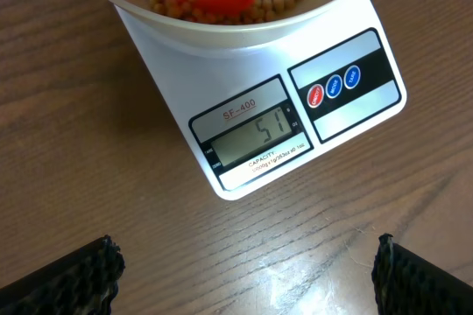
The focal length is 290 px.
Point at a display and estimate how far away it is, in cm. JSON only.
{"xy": [268, 127], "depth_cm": 18.9}
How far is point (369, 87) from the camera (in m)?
0.189
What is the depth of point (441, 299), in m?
0.070
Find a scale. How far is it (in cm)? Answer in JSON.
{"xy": [270, 101], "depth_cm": 18.8}
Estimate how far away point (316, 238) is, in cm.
21.4
